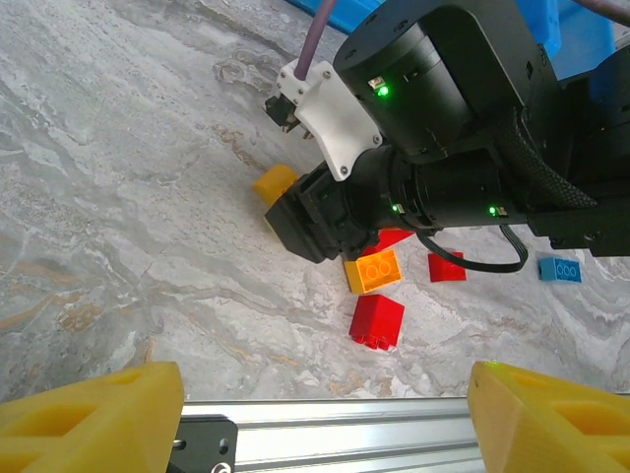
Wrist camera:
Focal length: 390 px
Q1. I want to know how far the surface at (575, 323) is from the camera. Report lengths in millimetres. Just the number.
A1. 547

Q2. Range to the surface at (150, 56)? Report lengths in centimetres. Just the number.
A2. 31.3

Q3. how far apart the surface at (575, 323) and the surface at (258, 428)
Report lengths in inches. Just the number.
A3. 19.0

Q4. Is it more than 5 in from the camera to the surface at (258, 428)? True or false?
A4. true

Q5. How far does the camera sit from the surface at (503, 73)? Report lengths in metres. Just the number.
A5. 0.145

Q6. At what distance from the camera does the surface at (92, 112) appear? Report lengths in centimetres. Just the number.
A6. 28.3

